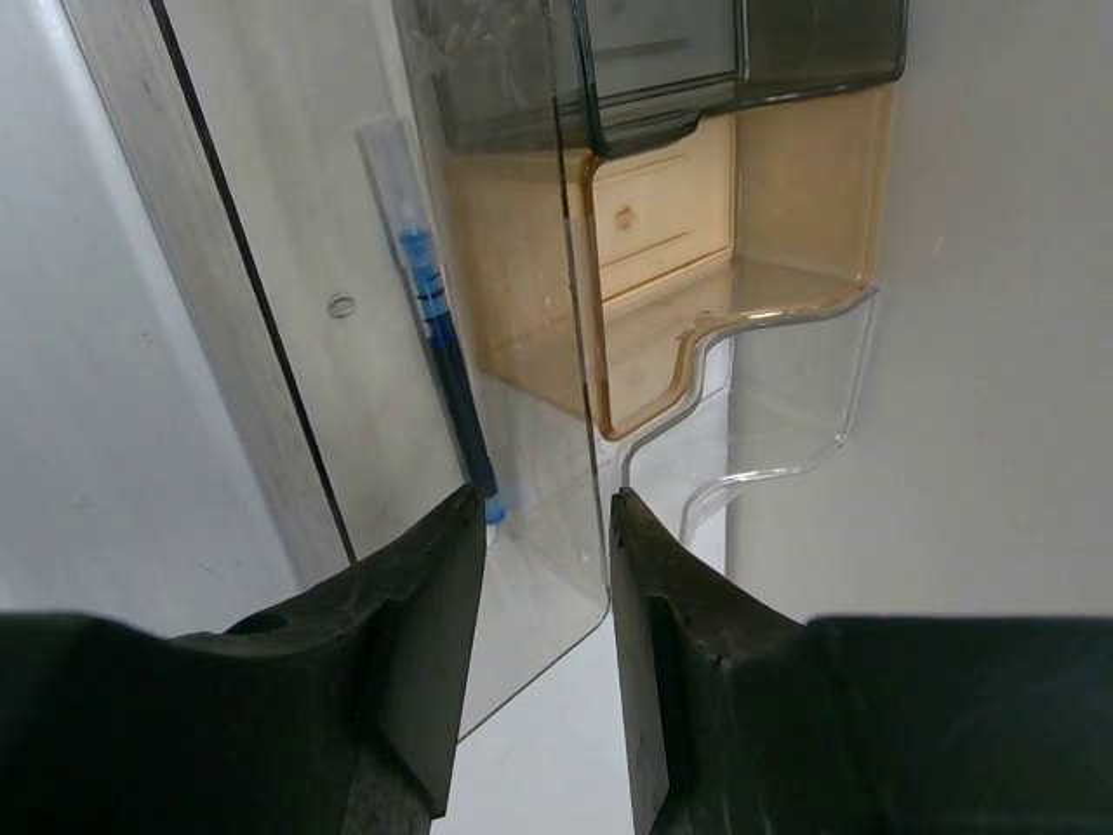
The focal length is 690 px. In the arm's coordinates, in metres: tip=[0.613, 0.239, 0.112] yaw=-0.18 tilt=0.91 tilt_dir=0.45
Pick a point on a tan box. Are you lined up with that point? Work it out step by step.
Tan box: at (696, 261)
Where the gripper would land if lowered vertically: (348, 401)
Error right in the image: about 0.170 m
Error up in the image: about 0.022 m
Image right, in the arm's axes = (cos(yaw), sin(yaw)) = (cos(-0.18), sin(-0.18)) = (0.984, -0.179)
Image up, in the arm's axes = (-sin(yaw), cos(yaw)) = (0.179, 0.984)
Move = error right * image right + error up * image up = 0.170 * (0.984, -0.179) + 0.022 * (0.179, 0.984) = (0.171, -0.009) m
New position = tip + move = (0.613, 0.239) + (0.171, -0.009) = (0.784, 0.230) m
Length of the move = sqrt(0.171^2 + (-0.009)^2) = 0.171 m
Lined up (within 0.02 m)? 0.171 >= 0.02, so no
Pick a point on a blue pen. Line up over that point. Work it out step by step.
Blue pen: at (444, 374)
Where the gripper would land if lowered vertically: (348, 401)
Error right in the image: about 0.031 m
Error up in the image: about 0.002 m
Image right, in the arm's axes = (cos(yaw), sin(yaw)) = (cos(-0.18), sin(-0.18)) = (0.984, -0.179)
Image up, in the arm's axes = (-sin(yaw), cos(yaw)) = (0.179, 0.984)
Move = error right * image right + error up * image up = 0.031 * (0.984, -0.179) + 0.002 * (0.179, 0.984) = (0.031, -0.004) m
New position = tip + move = (0.613, 0.239) + (0.031, -0.004) = (0.644, 0.235) m
Length of the move = sqrt(0.031^2 + (-0.004)^2) = 0.031 m
Lined up to begin with (within 0.02 m)? 0.031 >= 0.02, so no
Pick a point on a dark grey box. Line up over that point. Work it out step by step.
Dark grey box: at (696, 53)
Where the gripper would land if lowered vertically: (348, 401)
Error right in the image: about 0.153 m
Error up in the image: about 0.104 m
Image right, in the arm's axes = (cos(yaw), sin(yaw)) = (cos(-0.18), sin(-0.18)) = (0.984, -0.179)
Image up, in the arm's axes = (-sin(yaw), cos(yaw)) = (0.179, 0.984)
Move = error right * image right + error up * image up = 0.153 * (0.984, -0.179) + 0.104 * (0.179, 0.984) = (0.169, 0.075) m
New position = tip + move = (0.613, 0.239) + (0.169, 0.075) = (0.782, 0.314) m
Length of the move = sqrt(0.169^2 + 0.075^2) = 0.185 m
Lined up to begin with (within 0.02 m)? 0.185 >= 0.02, so no
